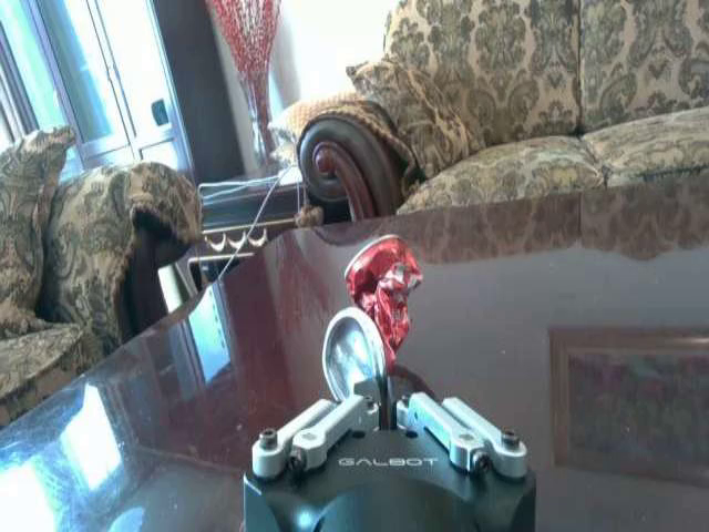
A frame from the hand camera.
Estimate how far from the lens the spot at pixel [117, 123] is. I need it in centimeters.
approx. 223.2 centimeters
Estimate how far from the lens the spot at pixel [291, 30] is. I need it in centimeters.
approx. 206.9 centimeters
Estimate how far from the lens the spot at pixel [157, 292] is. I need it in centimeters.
approx. 88.8 centimeters
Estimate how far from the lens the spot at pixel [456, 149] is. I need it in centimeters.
approx. 122.6 centimeters
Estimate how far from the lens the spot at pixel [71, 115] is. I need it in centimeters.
approx. 236.7 centimeters
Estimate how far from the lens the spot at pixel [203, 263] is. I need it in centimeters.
approx. 164.4 centimeters
